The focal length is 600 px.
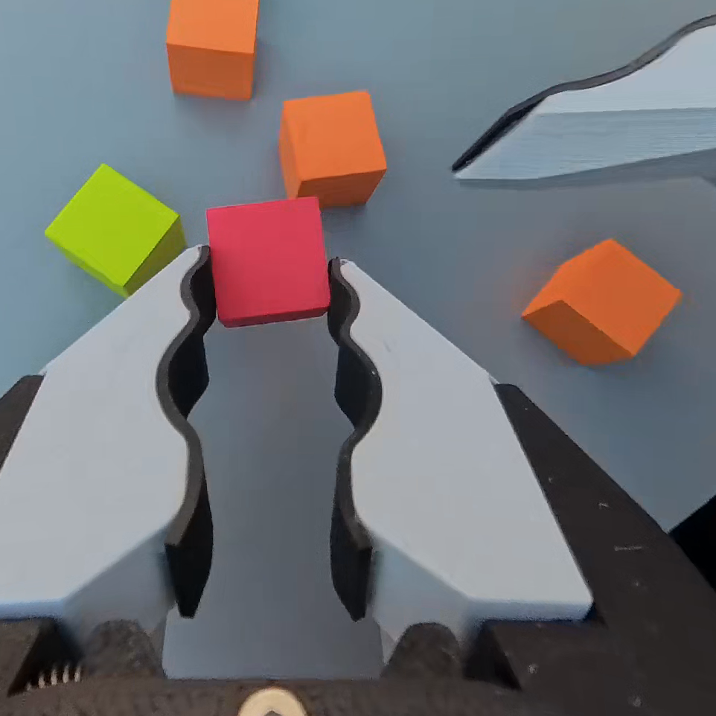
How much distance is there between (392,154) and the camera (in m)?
0.198

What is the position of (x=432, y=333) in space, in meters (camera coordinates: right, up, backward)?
(0.012, 0.005, -0.108)

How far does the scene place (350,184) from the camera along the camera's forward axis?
0.176 meters

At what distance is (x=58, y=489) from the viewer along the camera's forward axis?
73 mm

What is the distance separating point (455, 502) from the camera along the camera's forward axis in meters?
0.078

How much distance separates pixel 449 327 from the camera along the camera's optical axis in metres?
0.195

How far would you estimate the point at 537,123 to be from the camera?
0.121 meters

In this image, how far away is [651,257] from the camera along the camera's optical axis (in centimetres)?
21.3

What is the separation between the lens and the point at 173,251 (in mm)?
169

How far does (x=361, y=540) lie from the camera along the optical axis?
2.90 inches
